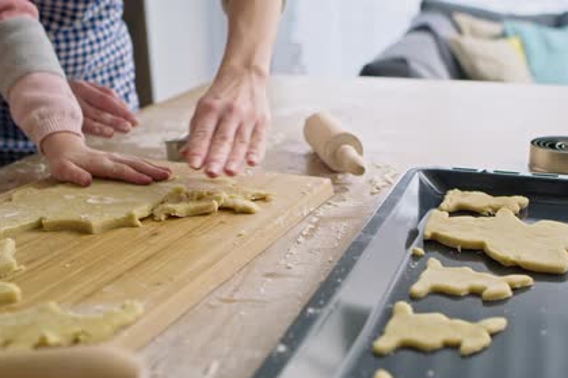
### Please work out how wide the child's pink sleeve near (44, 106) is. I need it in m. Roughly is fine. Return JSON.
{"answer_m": 0.1}

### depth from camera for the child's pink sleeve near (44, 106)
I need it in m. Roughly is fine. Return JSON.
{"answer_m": 1.3}

